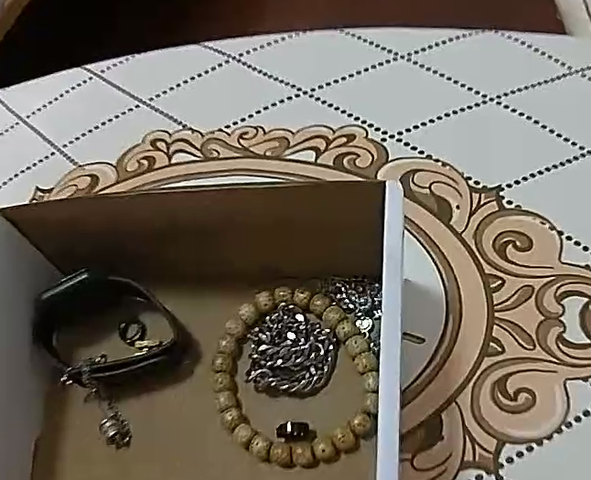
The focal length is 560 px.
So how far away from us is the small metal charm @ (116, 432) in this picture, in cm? 23.0 cm
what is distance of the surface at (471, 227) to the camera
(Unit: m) 0.258 m
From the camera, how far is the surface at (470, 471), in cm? 19.9 cm
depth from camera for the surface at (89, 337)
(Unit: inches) 10.4 in
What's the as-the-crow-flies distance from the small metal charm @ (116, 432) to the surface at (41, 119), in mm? 244 mm
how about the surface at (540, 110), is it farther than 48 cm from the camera no
